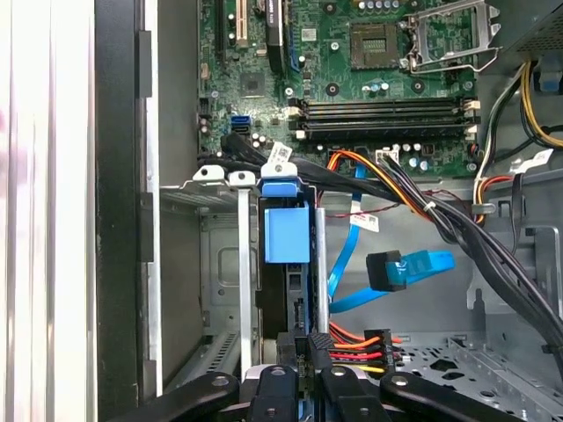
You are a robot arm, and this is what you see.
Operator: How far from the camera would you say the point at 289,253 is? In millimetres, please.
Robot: 166 mm or so.
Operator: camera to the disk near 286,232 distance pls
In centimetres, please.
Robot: That's 16.6 cm.
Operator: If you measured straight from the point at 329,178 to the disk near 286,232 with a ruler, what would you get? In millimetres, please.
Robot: It's about 89 mm.
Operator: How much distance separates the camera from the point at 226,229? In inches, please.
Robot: It's 12.8 in away.
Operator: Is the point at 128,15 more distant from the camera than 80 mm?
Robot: Yes.
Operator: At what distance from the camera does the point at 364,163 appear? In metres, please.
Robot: That's 0.263 m.
